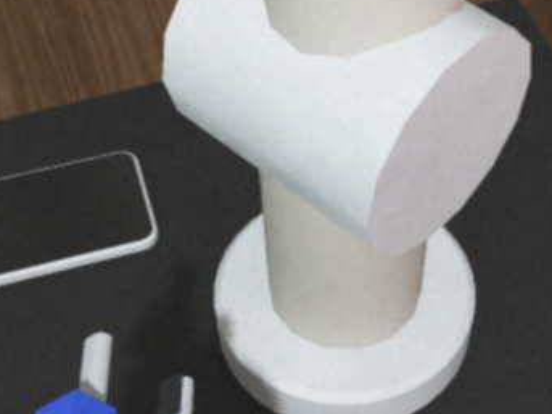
Input: What's the camera's distance to the phone at (12, 229) in cm?
Output: It's 68.4cm away.
Input: From this vantage point, how far off is point (457, 7) in cm?
Output: Roughly 44.5cm from the viewpoint.
Input: For point (50, 91) and point (364, 392), whose distance to the camera is larger?
Output: Point (50, 91) is deeper.
